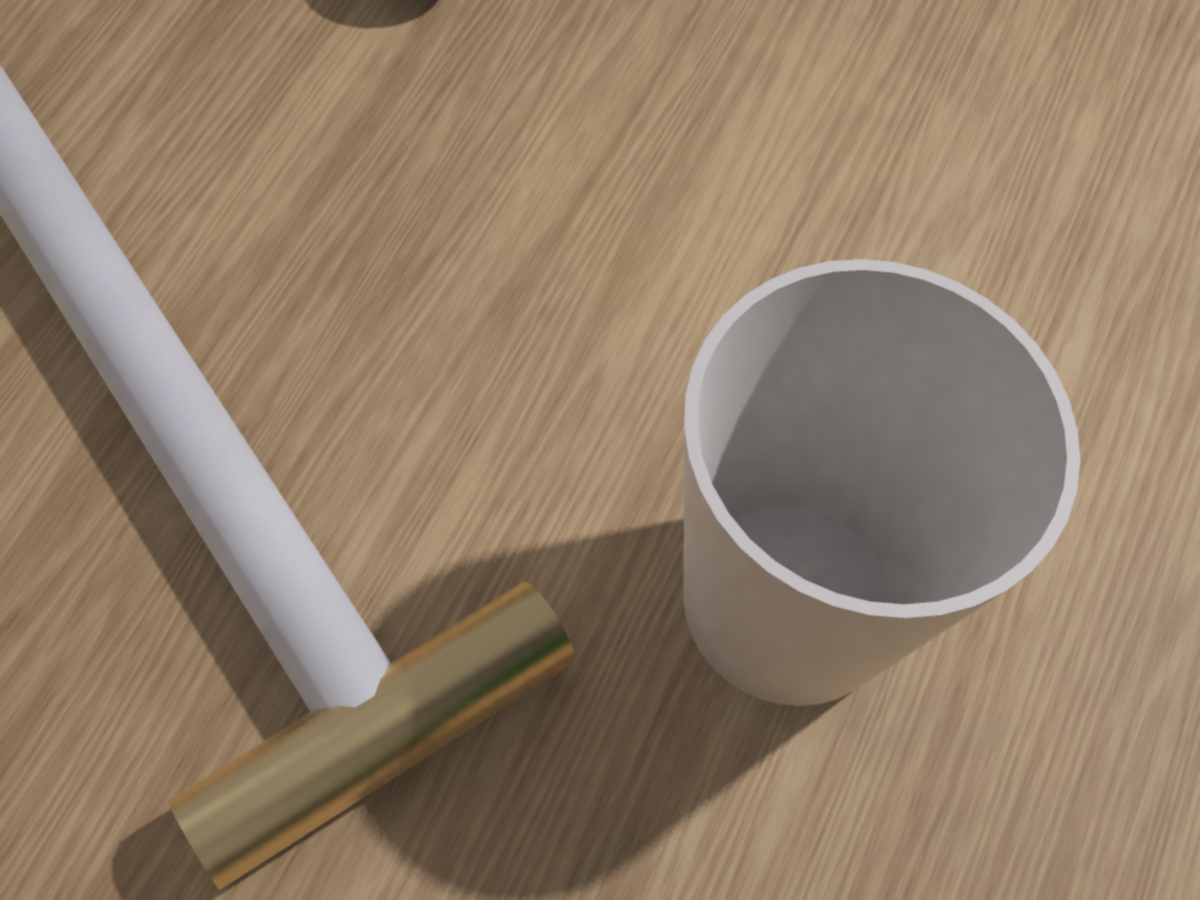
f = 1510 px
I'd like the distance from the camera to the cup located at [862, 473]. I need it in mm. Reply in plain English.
430 millimetres or so.
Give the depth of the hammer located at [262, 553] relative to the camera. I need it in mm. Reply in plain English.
I'd estimate 412 millimetres.
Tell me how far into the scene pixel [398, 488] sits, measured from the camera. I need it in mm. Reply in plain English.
I'd say 451 millimetres.
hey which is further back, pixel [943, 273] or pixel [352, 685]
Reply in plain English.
Pixel [943, 273] is farther.
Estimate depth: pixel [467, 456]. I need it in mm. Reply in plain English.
Around 458 millimetres.
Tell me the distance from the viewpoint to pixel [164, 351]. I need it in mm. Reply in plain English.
Somewhere near 439 millimetres.
